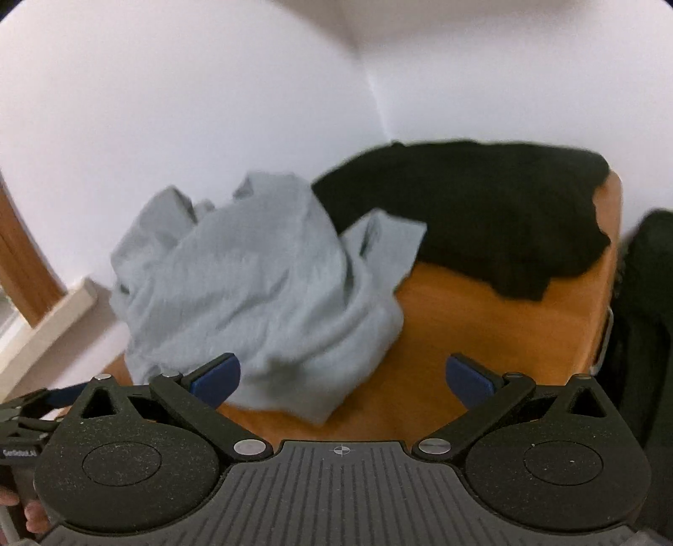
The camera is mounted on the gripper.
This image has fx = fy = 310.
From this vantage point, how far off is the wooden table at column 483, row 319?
9.0 inches
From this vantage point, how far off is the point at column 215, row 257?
9.7 inches
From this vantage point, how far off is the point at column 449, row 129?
17.9 inches
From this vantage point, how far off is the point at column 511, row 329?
8.3 inches
